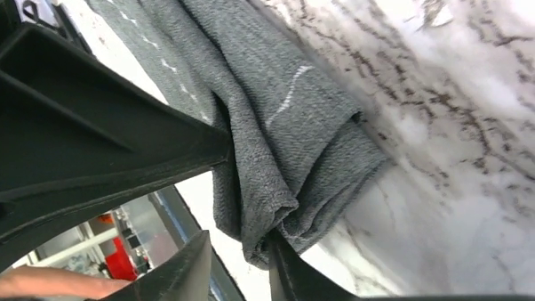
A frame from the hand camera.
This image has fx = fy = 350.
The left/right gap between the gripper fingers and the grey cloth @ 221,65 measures 6 millimetres left.
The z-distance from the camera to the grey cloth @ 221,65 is 142 millimetres.
